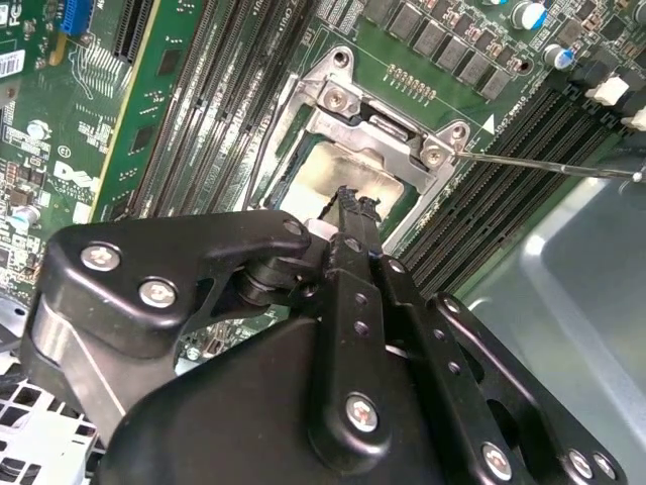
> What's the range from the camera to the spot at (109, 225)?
3.0 inches.
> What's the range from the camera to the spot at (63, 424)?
9.4 inches.
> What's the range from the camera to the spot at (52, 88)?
6.0 inches.
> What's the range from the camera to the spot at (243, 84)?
5.9 inches.
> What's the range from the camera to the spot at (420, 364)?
3.4 inches.
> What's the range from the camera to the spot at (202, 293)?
3.7 inches.
